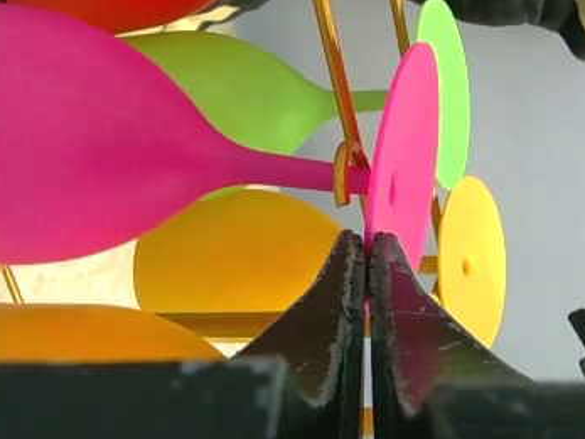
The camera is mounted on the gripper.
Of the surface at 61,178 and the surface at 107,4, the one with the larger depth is the surface at 107,4.
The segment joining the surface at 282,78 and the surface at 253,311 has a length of 10.7 cm.
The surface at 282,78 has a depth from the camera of 27.8 cm.
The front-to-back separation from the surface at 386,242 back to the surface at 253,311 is 17.4 cm.
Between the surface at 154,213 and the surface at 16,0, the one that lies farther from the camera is the surface at 16,0.
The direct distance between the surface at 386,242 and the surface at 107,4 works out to 19.0 cm.
